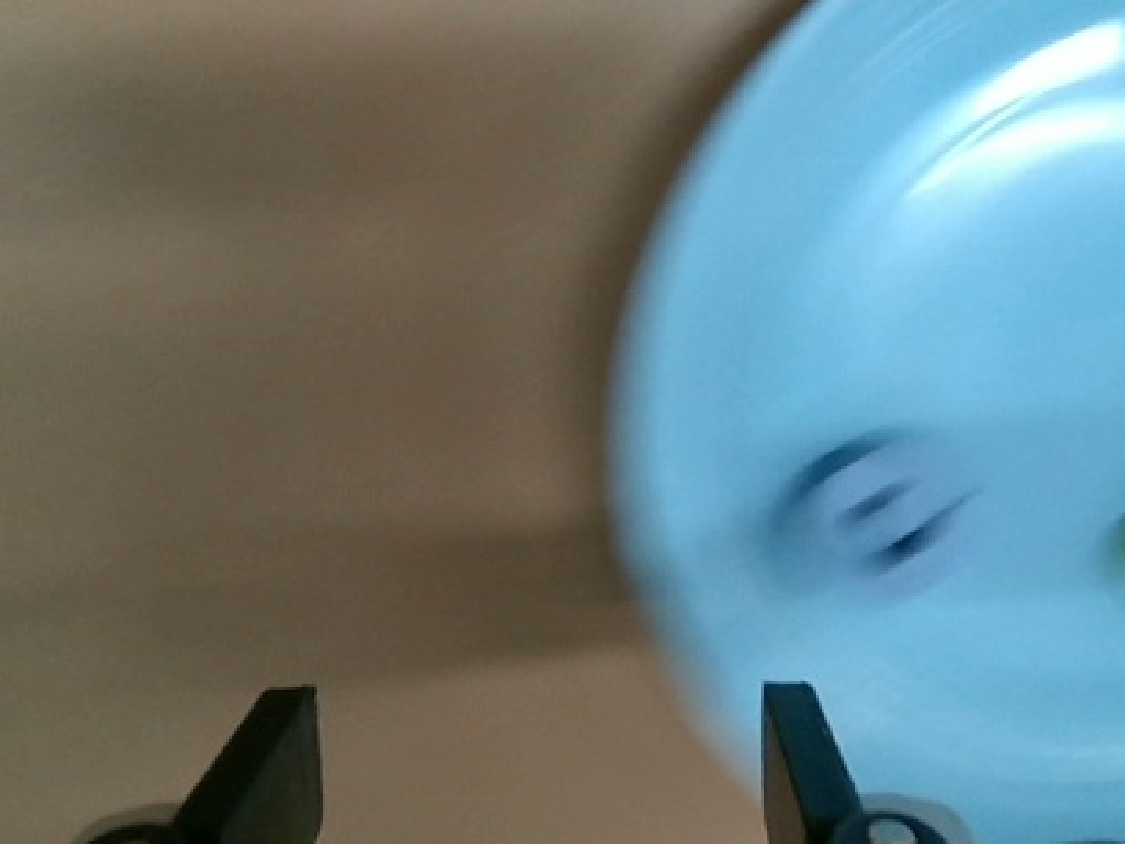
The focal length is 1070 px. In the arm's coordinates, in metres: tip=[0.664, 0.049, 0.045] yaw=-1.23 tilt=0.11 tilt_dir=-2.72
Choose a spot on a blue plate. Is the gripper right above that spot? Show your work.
Blue plate: at (1051, 387)
Spot straight below the gripper: (548, 584)
Gap right in the picture ≈ 0.095 m
Gap up in the picture ≈ 0.040 m
Picture right, in the arm's axes = (cos(yaw), sin(yaw)) = (cos(-1.23), sin(-1.23)) = (0.334, -0.942)
Picture up, in the arm's axes = (-sin(yaw), cos(yaw)) = (0.942, 0.334)
Move = gap right × picture right + gap up × picture up = 0.095 × (0.334, -0.942) + 0.040 × (0.942, 0.334) = (0.069, -0.076) m
New position = tip + move = (0.664, 0.049) + (0.069, -0.076) = (0.733, -0.027) m
Distance to move = √(0.069² + (-0.076)²) = 0.103 m
Lined up (within 0.02 m)? 0.103 ≥ 0.02, so no
